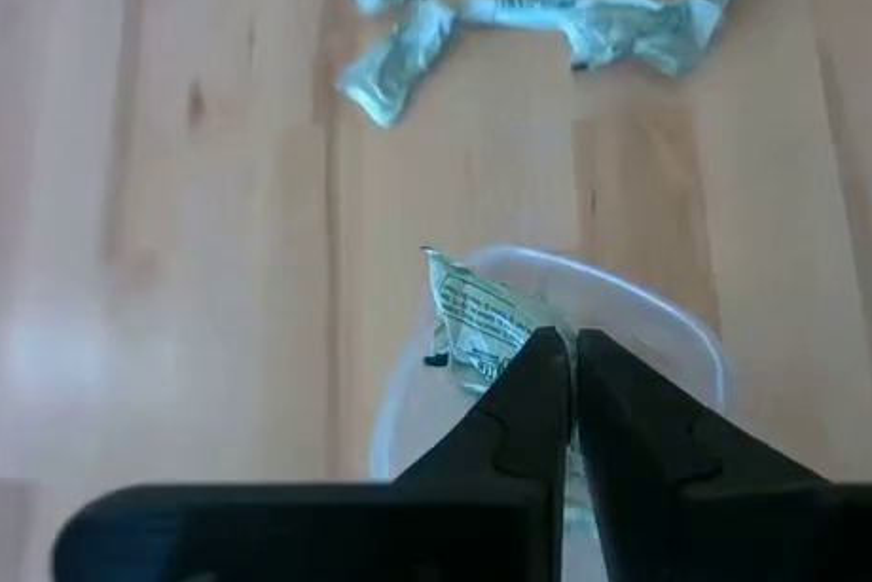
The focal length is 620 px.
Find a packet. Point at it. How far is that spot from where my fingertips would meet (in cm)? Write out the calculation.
Where the fingertips would meet: at (572, 355), depth ≈ 11.0 cm
Packet: at (381, 74), depth ≈ 24.7 cm
Ahead = object depth − fingertip depth = 24.7 − 11.0 = 13.7 cm
Right of the fingertips ≈ -6.4 cm
Down from the fingertips ≈ -8.9 cm
Distance = √(ahead² + right² + down²) = √(13.7² + (-6.4)² + (-8.9)²) = 17.5 cm
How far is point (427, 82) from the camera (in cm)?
24.7
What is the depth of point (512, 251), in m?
0.224
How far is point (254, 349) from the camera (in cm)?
24.3
